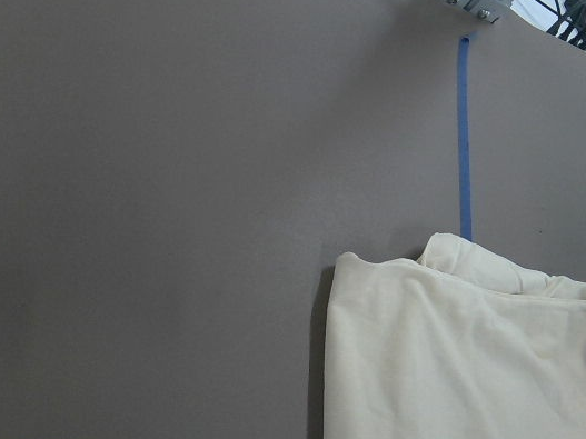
How far away from the viewer does point (577,288) sit? Roughly is fine.

37 centimeters

the camera and point (505,201) less than 20 centimeters apart? (Y/N)

N

How far away from the viewer does point (450,409) sit? Roughly is fine.

31 centimeters

So how far away from us is point (572,385) in this picture? Roughly is fine.

35 centimeters

What depth would a depth sensor at the camera report for point (63,41)? Roughly is fine.

29 centimeters

depth check: point (236,205) beyond point (439,28)? (Y/N)

N

